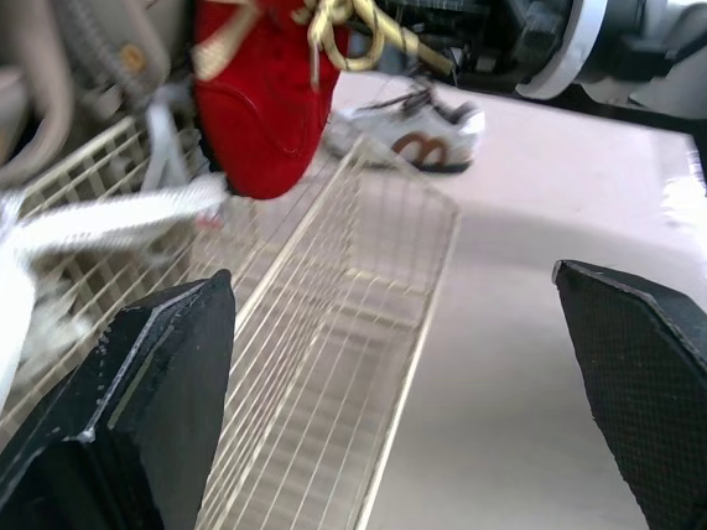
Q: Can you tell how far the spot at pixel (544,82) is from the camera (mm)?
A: Looks like 210 mm.
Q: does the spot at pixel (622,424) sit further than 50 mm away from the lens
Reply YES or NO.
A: YES
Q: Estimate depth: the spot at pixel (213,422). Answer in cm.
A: The camera is 8.4 cm from the spot at pixel (213,422).
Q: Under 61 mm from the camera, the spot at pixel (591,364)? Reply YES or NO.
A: NO
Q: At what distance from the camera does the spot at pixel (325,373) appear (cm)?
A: About 32.0 cm.
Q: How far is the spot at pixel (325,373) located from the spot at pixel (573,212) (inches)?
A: Estimated: 12.0 in.
